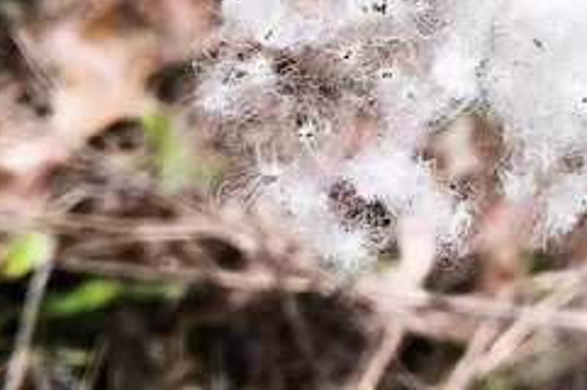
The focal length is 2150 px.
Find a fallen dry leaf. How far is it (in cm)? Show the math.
Location: (98, 74)
Edge pixels: (74, 137), (115, 13)
Size in pixels = sqrt((115 - 74)^2 + (137 - 13)^2) = 131 px
Real size: about 7.7 cm
Distance from the camera = focal length * real size / size in pixels = 2150 * 7.7 / 131 = 126.4 cm
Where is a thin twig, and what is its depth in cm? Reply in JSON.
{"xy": [432, 305], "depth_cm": 128.7}
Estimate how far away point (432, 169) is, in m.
0.858
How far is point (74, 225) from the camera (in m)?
1.226
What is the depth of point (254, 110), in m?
0.856
